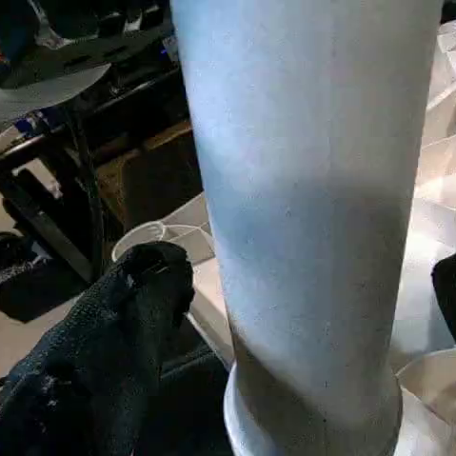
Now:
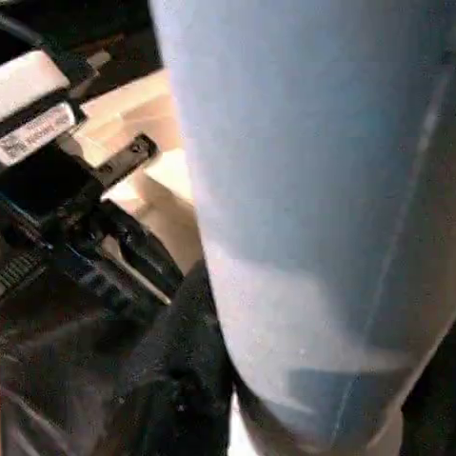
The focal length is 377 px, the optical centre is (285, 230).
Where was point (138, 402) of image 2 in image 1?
on the gripper
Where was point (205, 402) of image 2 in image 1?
on the gripper
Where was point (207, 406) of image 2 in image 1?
on the gripper
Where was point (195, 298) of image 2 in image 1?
on the gripper
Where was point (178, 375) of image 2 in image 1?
on the gripper
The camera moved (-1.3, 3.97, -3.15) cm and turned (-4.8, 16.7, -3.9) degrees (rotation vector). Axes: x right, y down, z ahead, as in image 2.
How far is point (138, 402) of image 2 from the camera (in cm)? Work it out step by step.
In image 1: it moves with the camera, so can't triangulate
Estimated depth ≈ 6.0 cm
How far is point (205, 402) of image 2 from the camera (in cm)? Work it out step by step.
In image 1: it moves with the camera, so can't triangulate
Estimated depth ≈ 6.7 cm
